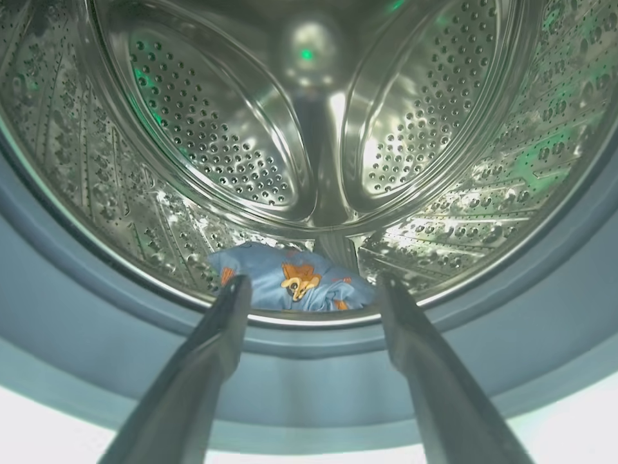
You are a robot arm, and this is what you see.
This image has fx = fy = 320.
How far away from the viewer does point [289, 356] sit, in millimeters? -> 191
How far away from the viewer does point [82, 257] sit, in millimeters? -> 177
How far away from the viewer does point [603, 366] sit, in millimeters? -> 119
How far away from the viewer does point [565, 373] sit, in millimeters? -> 127
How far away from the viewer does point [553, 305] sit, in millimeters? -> 140
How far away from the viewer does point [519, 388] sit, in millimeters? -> 137
